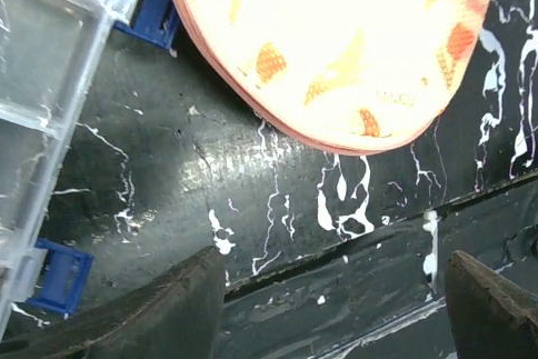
Input: Along the approach vector, what's the offset from the TCP to the blue latch at 69,262 (inches)?
Output: Along the tool axis, the blue latch at 69,262 sits beyond the tool tip by 1.0 inches.
Input: side-to-side offset of the blue latch at 69,262 from fingertips
[inches]
Output: Compared with the fingertips, the blue latch at 69,262 sits off to the side by 4.3 inches left.
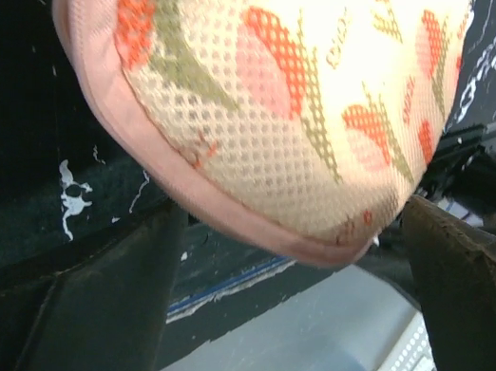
Input: side-to-side offset of the bag at 260,36 from fingertips
[inches]
Output: Compared with the fingertips, the bag at 260,36 sits off to the side by 0.3 inches left.
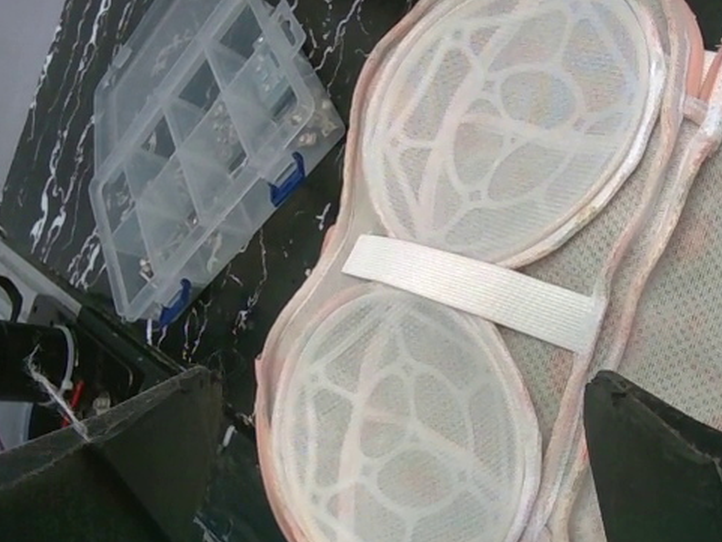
Input: side-to-side offset of the white strap at 535,307 from fingertips
[inches]
Output: Compared with the fingertips, the white strap at 535,307 sits off to the side by 2.0 inches right.
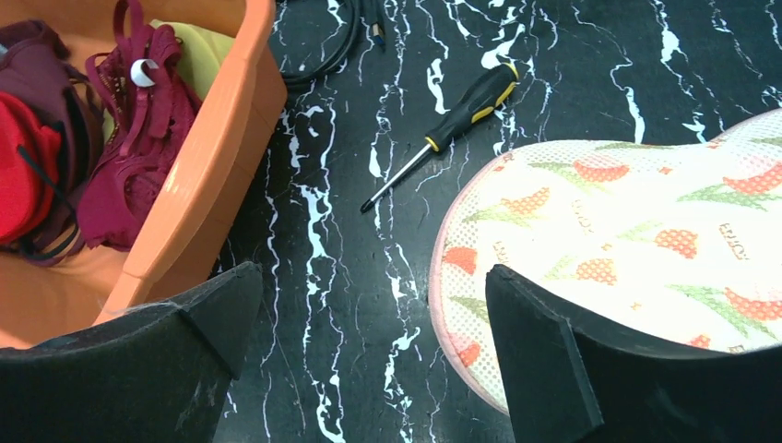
Input: side-to-side offset of the orange bin at 66,297 from fingertips
[inches]
Output: Compared with the fingertips, the orange bin at 66,297 sits off to the side by 9.3 inches left.
